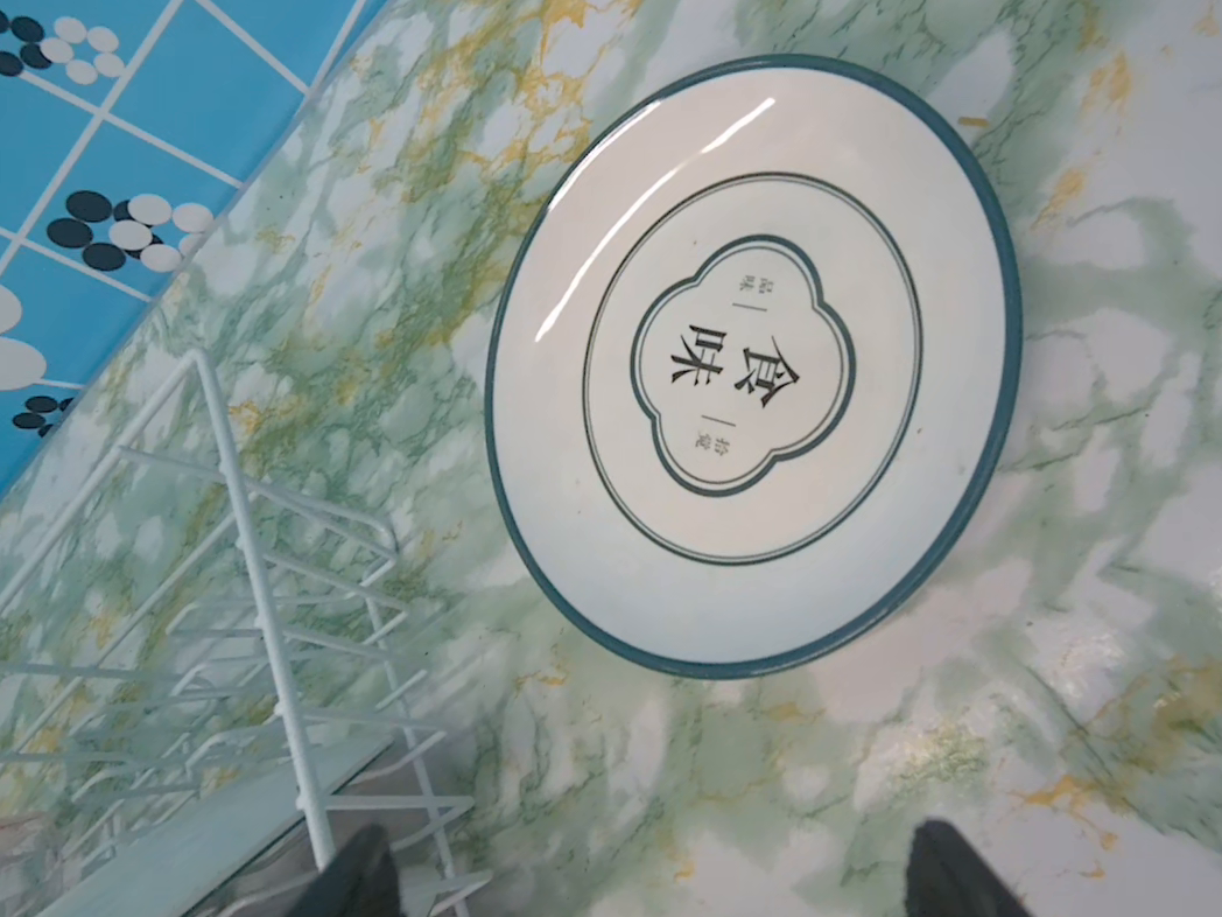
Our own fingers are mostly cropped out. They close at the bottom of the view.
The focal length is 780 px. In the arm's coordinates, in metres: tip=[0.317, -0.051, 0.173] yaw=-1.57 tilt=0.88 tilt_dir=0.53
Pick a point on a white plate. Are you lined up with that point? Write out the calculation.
White plate: pixel (752, 372)
Spot straight below the gripper: (930, 730)
Error right in the image ≈ -0.048 m
Error up in the image ≈ 0.110 m
Image right, in the arm's axes = (cos(yaw), sin(yaw)) = (cos(-1.57), sin(-1.57)) = (0.001, -1.000)
Image up, in the arm's axes = (-sin(yaw), cos(yaw)) = (1.000, 0.001)
Move = error right * image right + error up * image up = -0.048 * (0.001, -1.000) + 0.110 * (1.000, 0.001) = (0.110, 0.048) m
New position = tip + move = (0.317, -0.051) + (0.110, 0.048) = (0.427, -0.003) m
Length of the move = sqrt(0.110^2 + 0.048^2) = 0.120 m
Lined up (within 0.02 m)? 0.120 >= 0.02, so no
